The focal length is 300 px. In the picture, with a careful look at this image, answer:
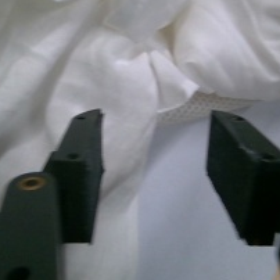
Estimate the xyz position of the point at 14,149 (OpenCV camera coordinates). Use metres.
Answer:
(-0.047, 0.003, 0.110)

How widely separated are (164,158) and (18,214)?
0.417 ft

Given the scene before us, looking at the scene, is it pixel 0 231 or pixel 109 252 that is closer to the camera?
pixel 0 231

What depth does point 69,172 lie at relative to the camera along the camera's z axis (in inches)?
2.91

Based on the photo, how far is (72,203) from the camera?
0.075 m

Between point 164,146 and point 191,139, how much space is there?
2.2 cm

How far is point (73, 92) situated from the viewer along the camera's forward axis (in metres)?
0.116

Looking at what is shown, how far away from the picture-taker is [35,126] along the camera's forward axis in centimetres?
11.4

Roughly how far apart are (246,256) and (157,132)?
0.088 meters

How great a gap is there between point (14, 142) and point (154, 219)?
8.8 centimetres

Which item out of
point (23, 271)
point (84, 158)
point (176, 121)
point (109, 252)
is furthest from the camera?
point (176, 121)

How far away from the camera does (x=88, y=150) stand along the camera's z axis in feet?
0.258

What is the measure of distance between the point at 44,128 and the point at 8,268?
0.073 m

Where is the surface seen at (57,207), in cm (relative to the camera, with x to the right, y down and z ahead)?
(-1.8, 1.4, 6.4)

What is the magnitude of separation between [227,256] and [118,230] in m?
0.070

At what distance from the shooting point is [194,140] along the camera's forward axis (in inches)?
7.70

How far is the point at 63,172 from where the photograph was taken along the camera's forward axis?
2.90 inches

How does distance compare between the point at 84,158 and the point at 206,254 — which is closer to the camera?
the point at 84,158

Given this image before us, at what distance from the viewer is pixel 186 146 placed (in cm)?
19.1

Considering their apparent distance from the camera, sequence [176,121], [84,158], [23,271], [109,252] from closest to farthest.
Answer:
1. [23,271]
2. [84,158]
3. [109,252]
4. [176,121]

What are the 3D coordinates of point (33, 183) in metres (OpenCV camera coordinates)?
(-0.025, 0.010, 0.071)

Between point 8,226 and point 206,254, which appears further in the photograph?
point 206,254

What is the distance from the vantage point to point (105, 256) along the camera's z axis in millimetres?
139
